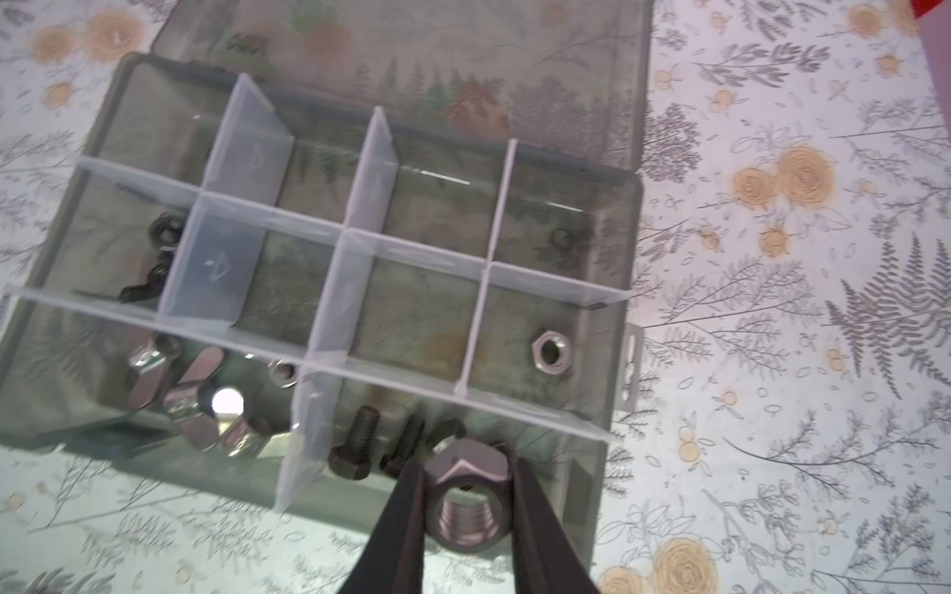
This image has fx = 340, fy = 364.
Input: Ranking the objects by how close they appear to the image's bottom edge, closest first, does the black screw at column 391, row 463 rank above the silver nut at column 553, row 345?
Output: Yes.
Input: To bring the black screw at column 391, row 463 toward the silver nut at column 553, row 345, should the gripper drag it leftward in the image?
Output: No.
